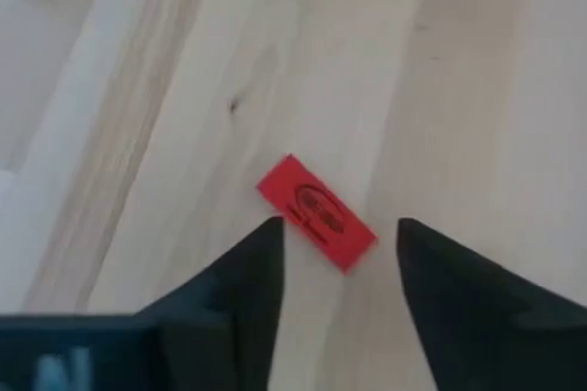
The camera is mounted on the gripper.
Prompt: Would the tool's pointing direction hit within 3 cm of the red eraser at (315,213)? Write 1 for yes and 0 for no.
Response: 1

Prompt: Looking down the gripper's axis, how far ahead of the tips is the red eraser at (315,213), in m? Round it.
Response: Only counting the approach direction, the red eraser at (315,213) is forward of the fingertip plane by 0.04 m.

